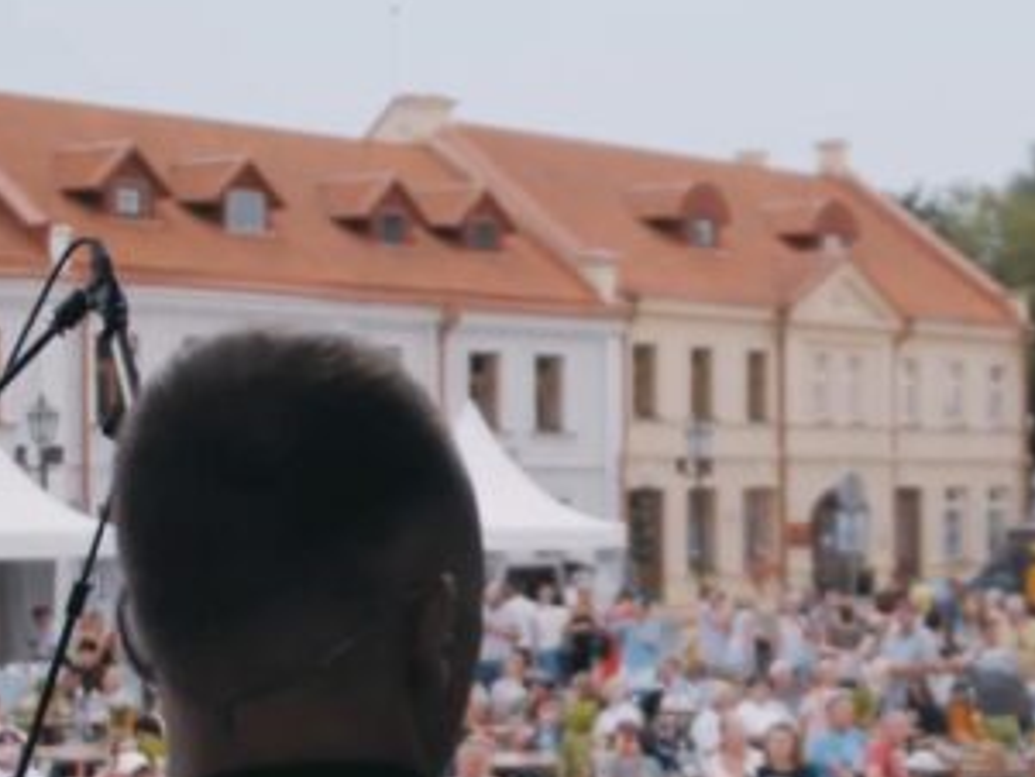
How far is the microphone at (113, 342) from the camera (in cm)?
374.4
